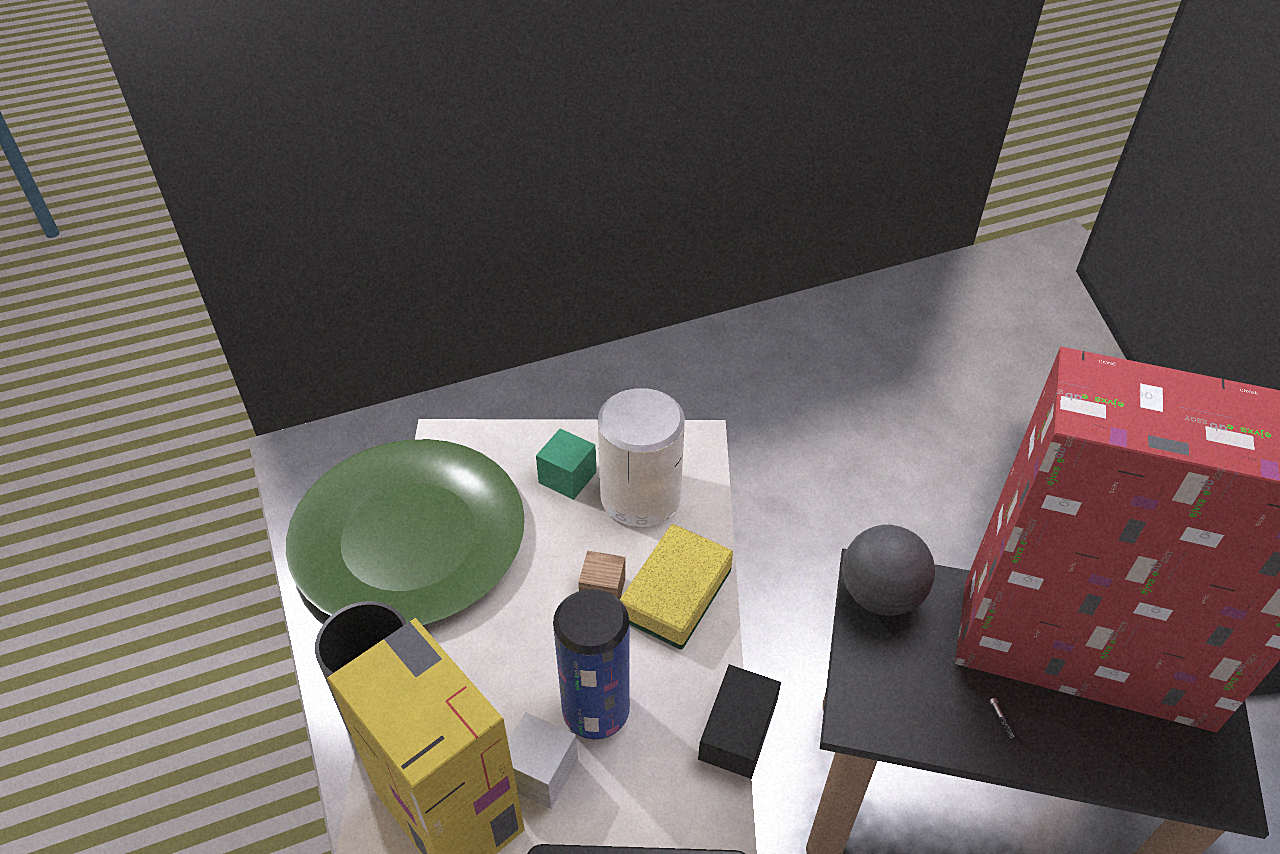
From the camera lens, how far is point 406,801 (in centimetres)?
67.3

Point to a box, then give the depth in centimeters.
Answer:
[430, 745], 63.7 centimeters

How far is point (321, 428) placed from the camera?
3.424 ft

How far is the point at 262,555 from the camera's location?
1.749m

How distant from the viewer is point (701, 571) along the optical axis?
895 millimetres

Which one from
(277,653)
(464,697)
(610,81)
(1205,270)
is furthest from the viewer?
(277,653)

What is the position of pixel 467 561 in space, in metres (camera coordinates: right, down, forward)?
(-0.150, 0.117, 0.930)

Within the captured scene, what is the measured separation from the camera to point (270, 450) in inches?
40.32

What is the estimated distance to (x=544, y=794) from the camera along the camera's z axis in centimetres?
77.4

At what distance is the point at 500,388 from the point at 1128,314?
0.593 meters

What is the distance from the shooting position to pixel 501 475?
983mm

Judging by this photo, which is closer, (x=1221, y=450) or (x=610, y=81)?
(x=1221, y=450)

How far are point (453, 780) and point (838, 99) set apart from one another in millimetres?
893

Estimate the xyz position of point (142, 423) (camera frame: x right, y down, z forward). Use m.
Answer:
(-0.905, -0.006, 1.945)

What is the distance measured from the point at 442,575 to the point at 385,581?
0.159 feet

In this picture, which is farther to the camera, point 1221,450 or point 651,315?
point 651,315

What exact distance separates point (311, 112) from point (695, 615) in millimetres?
585

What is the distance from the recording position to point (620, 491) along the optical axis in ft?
3.044
